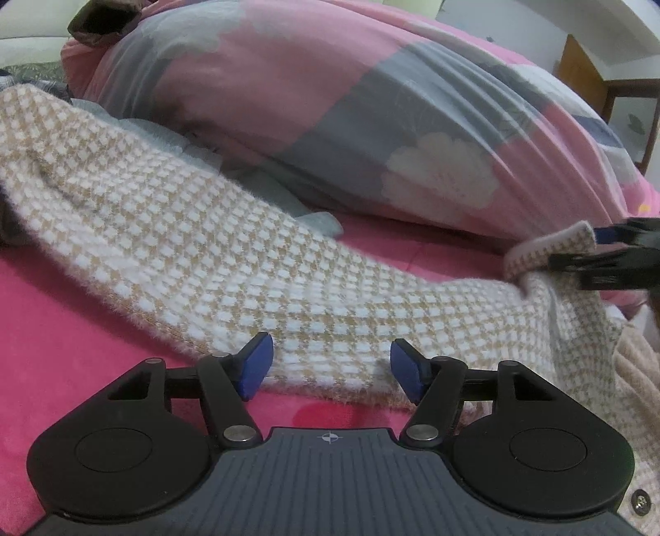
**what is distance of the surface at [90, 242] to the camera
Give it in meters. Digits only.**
0.118

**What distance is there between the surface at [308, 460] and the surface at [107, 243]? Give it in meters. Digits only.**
0.141

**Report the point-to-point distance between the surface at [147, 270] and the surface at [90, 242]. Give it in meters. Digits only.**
0.035

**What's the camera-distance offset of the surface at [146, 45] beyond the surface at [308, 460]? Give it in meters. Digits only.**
0.150

